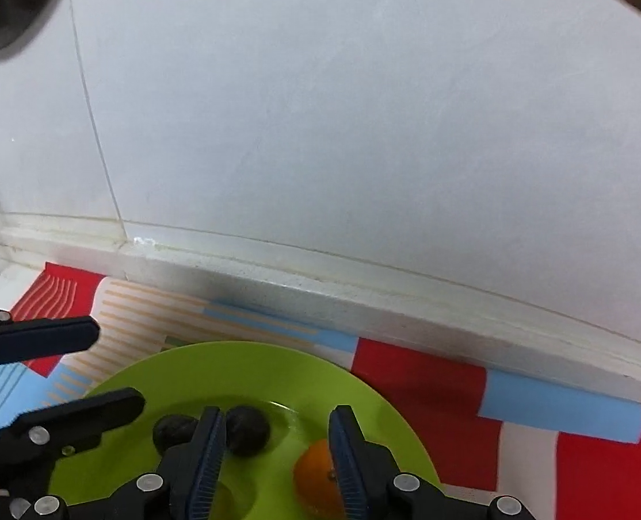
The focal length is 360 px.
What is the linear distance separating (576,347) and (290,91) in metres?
0.23

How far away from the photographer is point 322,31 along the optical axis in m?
0.14

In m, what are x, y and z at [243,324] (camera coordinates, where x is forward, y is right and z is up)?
(0.222, -0.050, -0.042)

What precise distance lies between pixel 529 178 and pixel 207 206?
183 millimetres

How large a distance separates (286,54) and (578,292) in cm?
20.3

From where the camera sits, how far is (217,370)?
189 millimetres

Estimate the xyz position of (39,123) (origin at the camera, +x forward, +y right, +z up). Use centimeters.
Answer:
(19.5, -20.8, 11.9)

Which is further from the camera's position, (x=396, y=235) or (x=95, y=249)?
(x=95, y=249)

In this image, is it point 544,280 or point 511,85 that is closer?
point 511,85

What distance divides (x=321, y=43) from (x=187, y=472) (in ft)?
0.56

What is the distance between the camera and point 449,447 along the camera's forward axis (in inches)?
6.80

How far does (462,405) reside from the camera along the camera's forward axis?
0.19 metres

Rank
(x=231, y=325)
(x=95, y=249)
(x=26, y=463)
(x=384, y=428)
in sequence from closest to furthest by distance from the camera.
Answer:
(x=26, y=463) < (x=384, y=428) < (x=231, y=325) < (x=95, y=249)

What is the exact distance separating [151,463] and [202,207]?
15.7 cm

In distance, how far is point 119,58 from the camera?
158 mm

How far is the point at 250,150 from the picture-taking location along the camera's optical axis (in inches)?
7.18

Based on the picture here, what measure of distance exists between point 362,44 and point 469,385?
0.19 metres

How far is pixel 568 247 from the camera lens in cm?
16.0

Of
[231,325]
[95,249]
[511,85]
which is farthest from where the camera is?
[95,249]

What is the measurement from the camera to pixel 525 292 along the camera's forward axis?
18.5 centimetres

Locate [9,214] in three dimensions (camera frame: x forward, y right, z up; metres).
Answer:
(0.273, -0.330, 0.069)

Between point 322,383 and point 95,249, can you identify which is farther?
point 95,249

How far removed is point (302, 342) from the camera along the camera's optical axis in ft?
0.70
